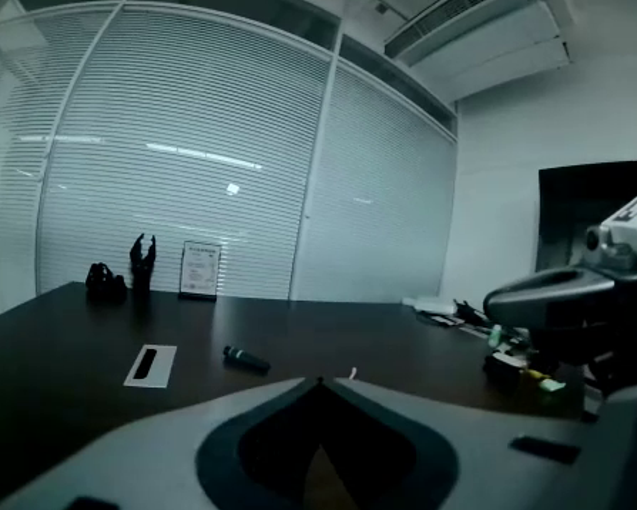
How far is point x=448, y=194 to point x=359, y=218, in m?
0.96

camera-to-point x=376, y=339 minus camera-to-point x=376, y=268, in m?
-0.62

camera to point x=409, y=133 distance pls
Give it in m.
1.41

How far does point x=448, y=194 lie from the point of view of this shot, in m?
1.63

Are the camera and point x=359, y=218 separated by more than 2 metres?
No.

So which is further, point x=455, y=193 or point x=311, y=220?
point x=455, y=193

